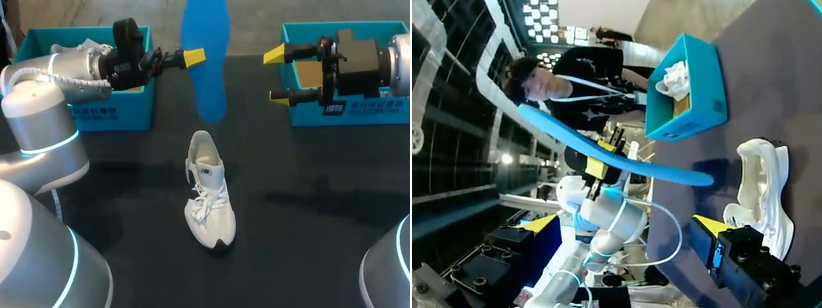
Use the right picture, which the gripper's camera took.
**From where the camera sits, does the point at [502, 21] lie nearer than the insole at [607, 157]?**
Nope.

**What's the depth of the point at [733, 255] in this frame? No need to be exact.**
6cm.

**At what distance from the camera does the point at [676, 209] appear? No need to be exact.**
72cm.

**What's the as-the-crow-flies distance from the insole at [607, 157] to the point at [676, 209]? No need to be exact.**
64cm.

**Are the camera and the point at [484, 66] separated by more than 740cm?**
Nope.

